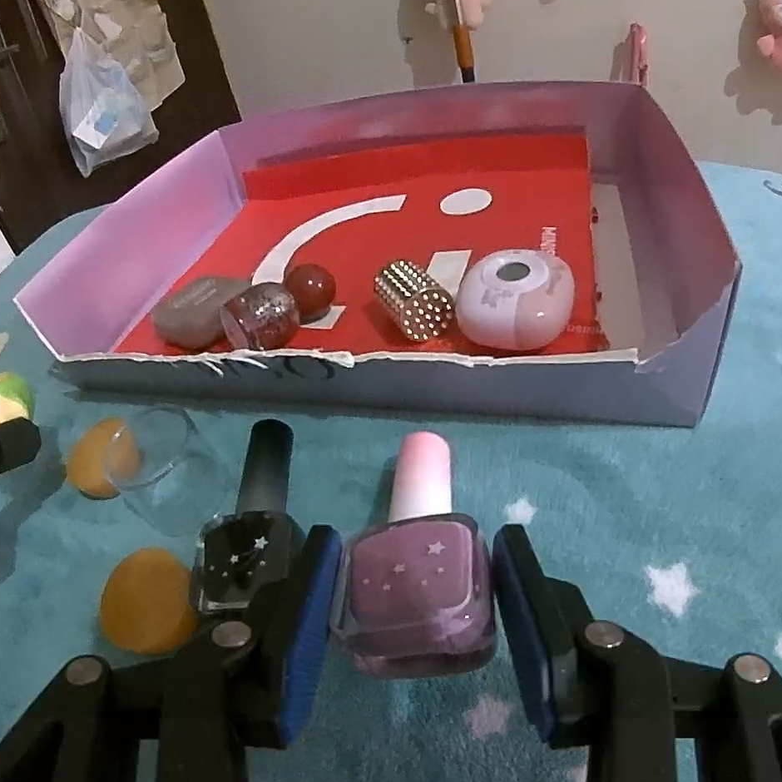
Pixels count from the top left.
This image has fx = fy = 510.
Comparing the studded gold cylinder at (411, 296) with the lilac gadget at (411, 611), the object at greater depth is the studded gold cylinder.
The estimate for the length of the studded gold cylinder at (411, 296) is 4 centimetres.
